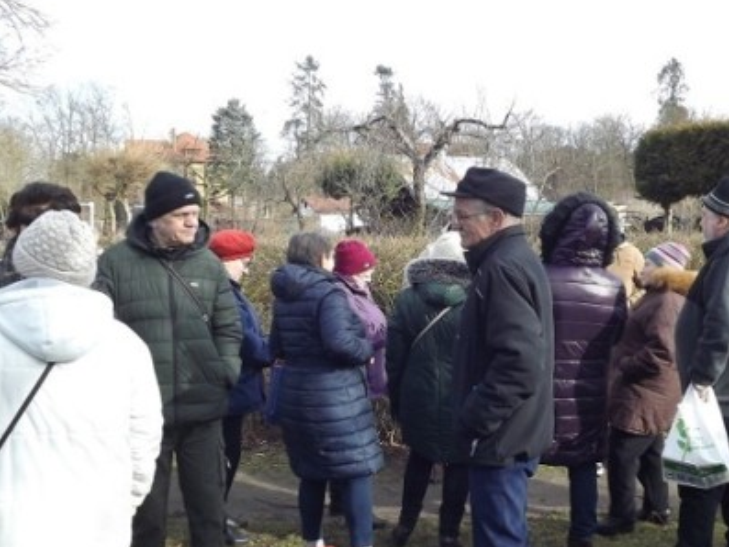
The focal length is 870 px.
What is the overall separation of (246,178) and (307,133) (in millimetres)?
1719

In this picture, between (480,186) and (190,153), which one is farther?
(190,153)

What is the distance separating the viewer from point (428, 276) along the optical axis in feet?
15.2

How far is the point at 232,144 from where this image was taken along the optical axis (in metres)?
20.0

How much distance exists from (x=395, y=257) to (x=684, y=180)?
15.2 metres

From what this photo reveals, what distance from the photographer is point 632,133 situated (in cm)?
3952

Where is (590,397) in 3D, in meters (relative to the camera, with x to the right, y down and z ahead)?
(1.14, 0.63, 4.40)

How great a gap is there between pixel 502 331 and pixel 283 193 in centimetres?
1388

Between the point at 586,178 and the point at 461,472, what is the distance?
28156 mm

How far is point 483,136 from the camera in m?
15.2

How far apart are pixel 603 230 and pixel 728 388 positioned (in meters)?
0.97

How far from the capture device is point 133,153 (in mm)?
22869

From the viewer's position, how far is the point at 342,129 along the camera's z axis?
1450cm

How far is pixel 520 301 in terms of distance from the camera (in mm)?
3145

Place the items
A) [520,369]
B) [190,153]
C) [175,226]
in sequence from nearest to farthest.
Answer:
[520,369] < [175,226] < [190,153]

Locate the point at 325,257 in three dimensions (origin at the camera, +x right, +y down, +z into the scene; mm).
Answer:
(-196, -79, 4480)

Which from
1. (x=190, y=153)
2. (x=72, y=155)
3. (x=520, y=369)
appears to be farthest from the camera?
(x=72, y=155)

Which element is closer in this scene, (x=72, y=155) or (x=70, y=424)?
(x=70, y=424)

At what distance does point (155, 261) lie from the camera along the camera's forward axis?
378 centimetres

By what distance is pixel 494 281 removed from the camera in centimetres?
316

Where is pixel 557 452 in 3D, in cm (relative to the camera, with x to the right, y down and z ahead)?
(97, 90, 438)

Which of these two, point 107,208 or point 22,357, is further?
point 107,208

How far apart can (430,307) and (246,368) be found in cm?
121
